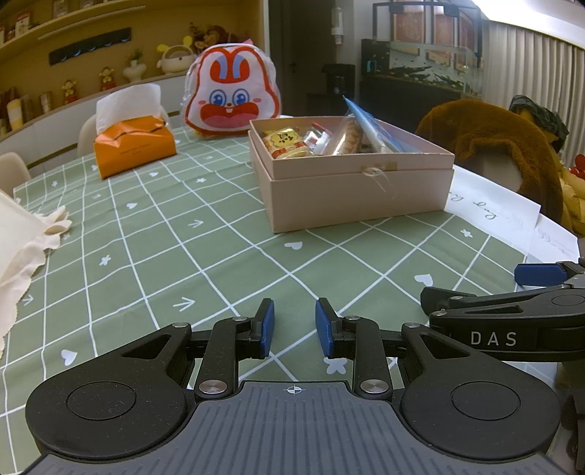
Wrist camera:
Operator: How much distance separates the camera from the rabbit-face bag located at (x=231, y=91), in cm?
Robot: The camera is 49.4 cm from the rabbit-face bag located at (x=231, y=91).
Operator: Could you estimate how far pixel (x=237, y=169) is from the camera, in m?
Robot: 0.383 m, roughly.
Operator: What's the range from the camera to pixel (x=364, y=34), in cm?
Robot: Its depth is about 184.0 cm.
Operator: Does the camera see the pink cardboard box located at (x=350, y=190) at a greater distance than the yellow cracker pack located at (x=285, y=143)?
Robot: No.
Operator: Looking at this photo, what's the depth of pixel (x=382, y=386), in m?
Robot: Its depth is about 0.061 m.
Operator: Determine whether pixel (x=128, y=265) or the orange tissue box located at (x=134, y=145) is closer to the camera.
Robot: Pretty sure it's pixel (x=128, y=265).
